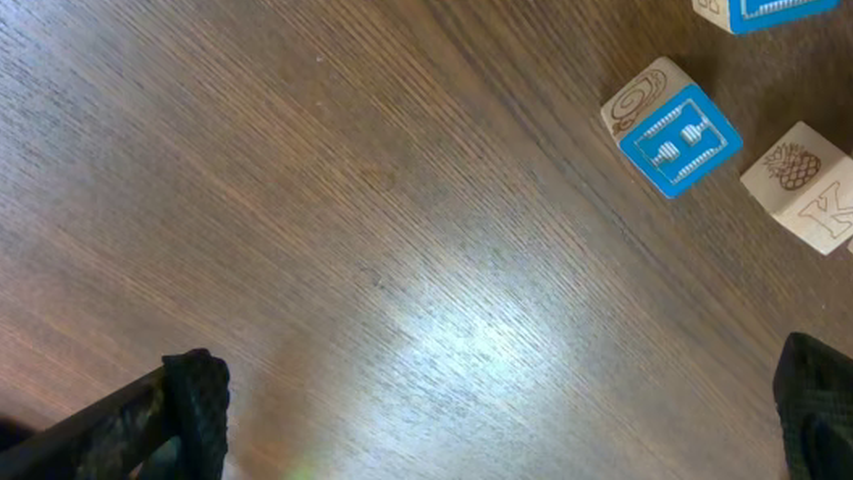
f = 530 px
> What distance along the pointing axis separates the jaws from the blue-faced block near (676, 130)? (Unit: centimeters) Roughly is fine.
Still 8 cm.
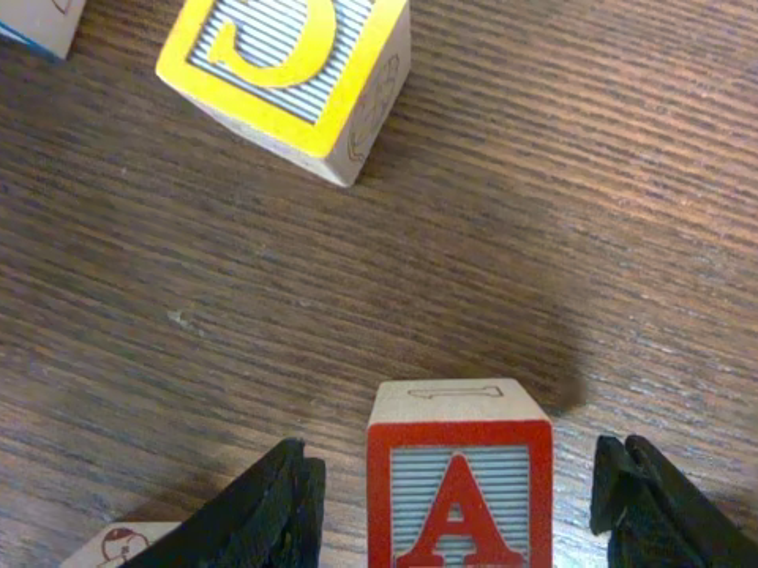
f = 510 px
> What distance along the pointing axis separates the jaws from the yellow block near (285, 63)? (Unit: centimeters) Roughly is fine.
Still 2 cm.
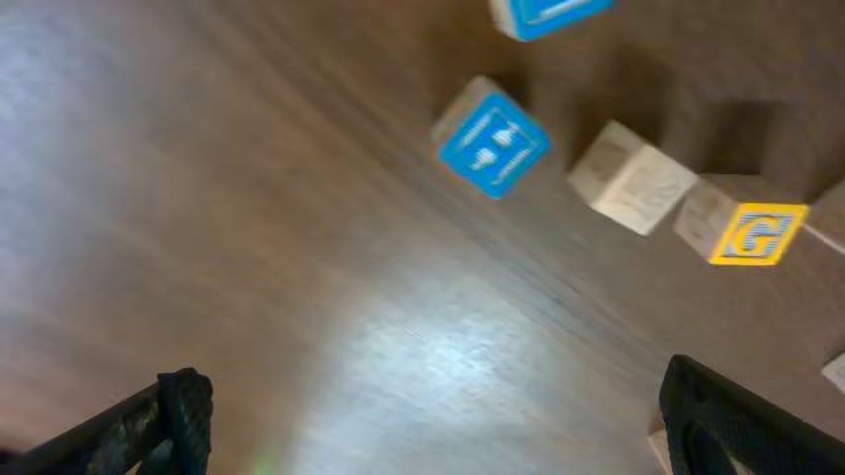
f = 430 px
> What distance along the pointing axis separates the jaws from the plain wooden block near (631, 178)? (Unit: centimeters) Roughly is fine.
Still 8 cm.
